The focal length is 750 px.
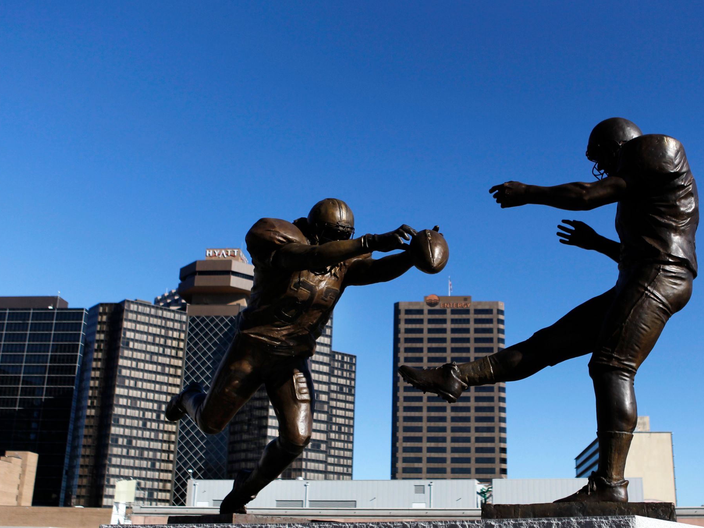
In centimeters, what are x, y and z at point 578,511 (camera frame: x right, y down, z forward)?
(125, 136, 415)

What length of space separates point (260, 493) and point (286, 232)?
76.7 metres

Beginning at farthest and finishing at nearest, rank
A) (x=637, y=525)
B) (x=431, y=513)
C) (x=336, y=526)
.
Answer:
(x=431, y=513) > (x=336, y=526) > (x=637, y=525)

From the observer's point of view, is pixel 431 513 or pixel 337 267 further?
pixel 431 513

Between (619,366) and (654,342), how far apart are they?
31 centimetres

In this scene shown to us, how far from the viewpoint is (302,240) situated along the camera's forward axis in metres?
6.08

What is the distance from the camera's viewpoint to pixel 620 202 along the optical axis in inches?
201

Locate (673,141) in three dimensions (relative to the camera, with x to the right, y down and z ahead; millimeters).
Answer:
(2072, -790, 4847)

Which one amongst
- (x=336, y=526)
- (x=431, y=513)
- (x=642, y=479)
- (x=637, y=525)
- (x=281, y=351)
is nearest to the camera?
(x=637, y=525)

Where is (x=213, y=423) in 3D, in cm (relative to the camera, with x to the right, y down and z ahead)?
(-120, 138, 654)

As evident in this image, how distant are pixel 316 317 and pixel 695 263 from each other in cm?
291

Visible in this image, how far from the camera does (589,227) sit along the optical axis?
5.64m

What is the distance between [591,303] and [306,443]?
2.70 m

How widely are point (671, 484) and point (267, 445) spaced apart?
8182 cm

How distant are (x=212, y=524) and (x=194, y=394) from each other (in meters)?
1.84

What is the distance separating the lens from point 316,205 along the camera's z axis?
6.32 meters

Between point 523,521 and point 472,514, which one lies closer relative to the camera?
point 523,521

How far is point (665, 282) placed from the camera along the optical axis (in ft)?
15.4

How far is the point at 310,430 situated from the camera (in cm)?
641

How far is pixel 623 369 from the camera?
4.57 m

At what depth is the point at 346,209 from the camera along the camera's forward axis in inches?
247

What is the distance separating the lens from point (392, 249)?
5.44 meters

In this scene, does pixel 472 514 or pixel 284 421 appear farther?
pixel 472 514
